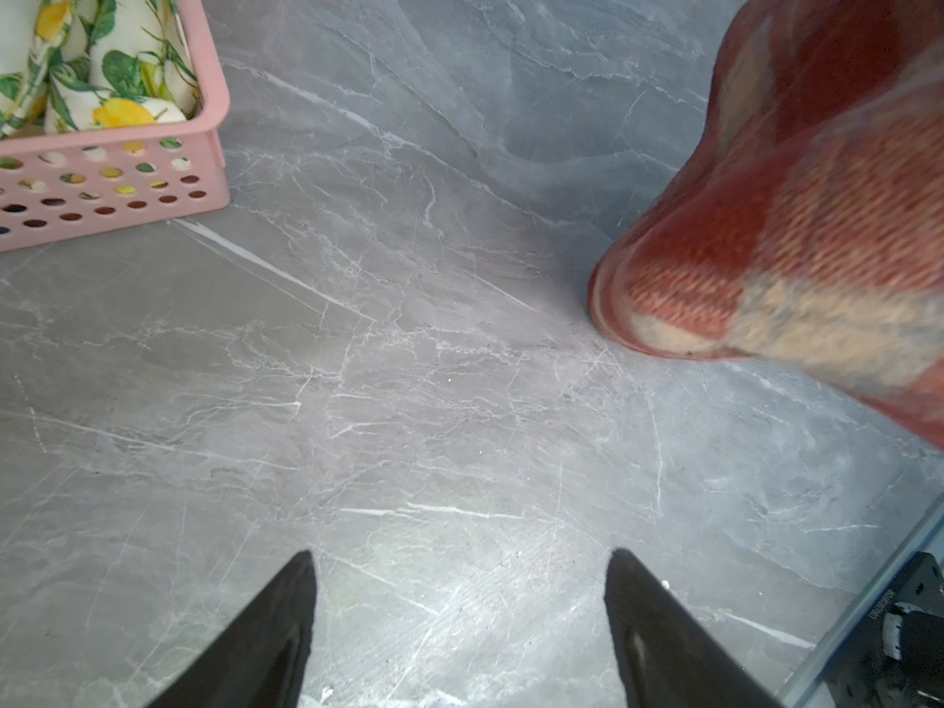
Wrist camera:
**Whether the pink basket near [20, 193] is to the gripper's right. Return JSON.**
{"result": false}

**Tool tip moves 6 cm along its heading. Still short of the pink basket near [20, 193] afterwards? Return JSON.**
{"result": true}

